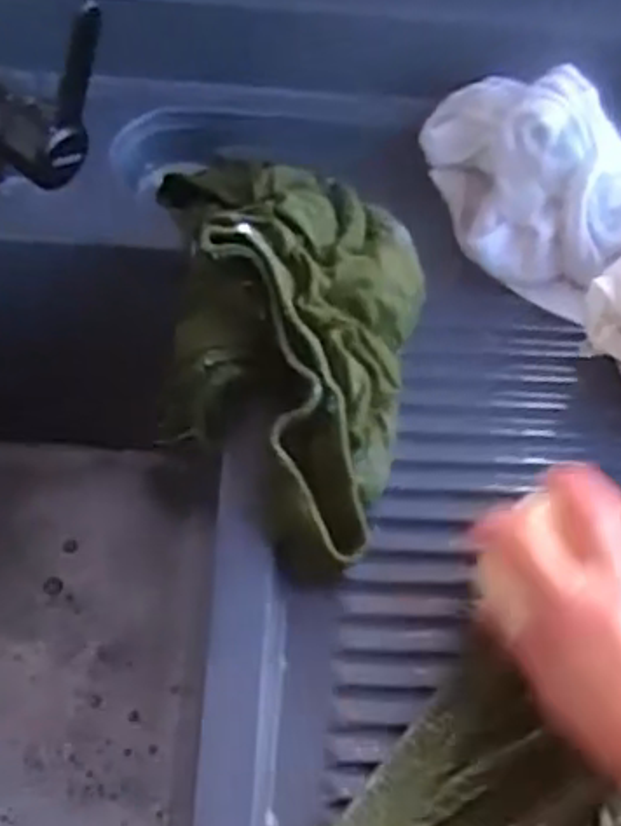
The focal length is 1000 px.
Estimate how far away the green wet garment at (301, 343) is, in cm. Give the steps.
Endpoints: (285, 164), (304, 581)
Physical span ≈ 21.4 cm
Span in pixels = √((304 − 285)² + (581 − 164)²) = 417 px
Distance from the camera = focal length × physical span ÷ span in pixels = 1000 × 21.4 ÷ 417 = 51.3 cm
